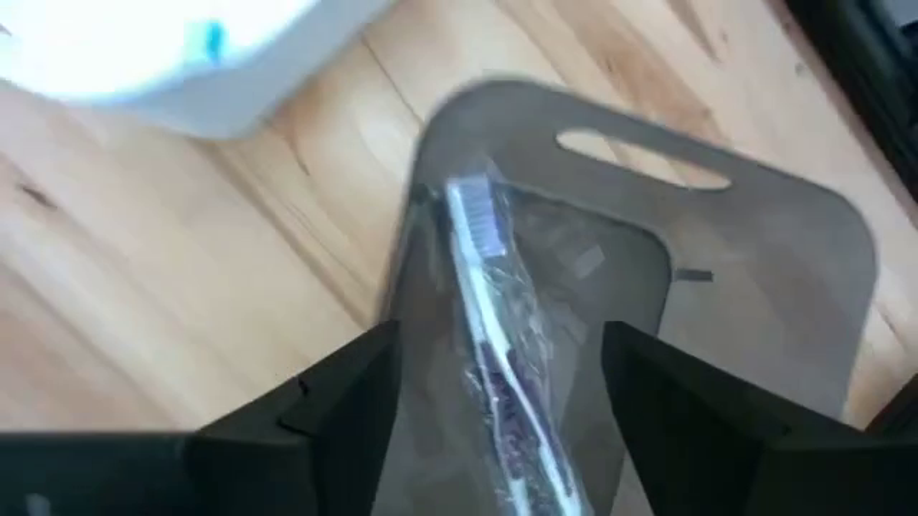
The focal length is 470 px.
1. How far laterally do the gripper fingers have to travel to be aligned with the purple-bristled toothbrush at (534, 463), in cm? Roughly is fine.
From here, 2 cm to the right.
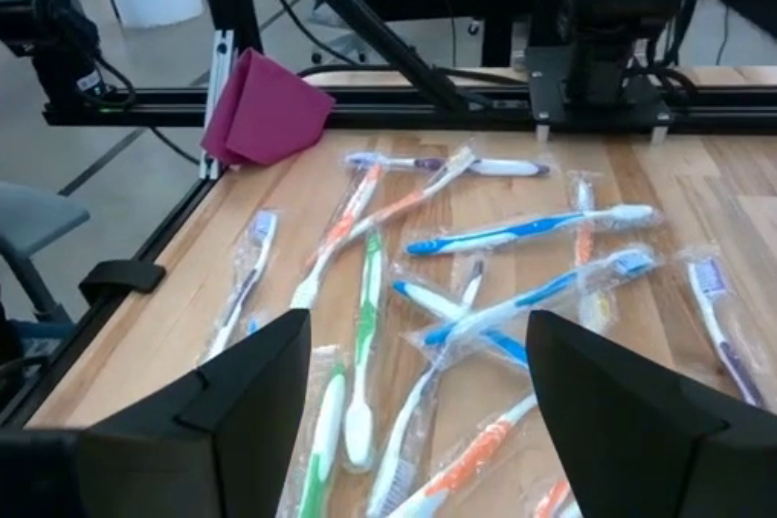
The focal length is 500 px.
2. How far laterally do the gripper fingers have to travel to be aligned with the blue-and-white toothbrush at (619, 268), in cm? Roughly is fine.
From here, 15 cm to the right.
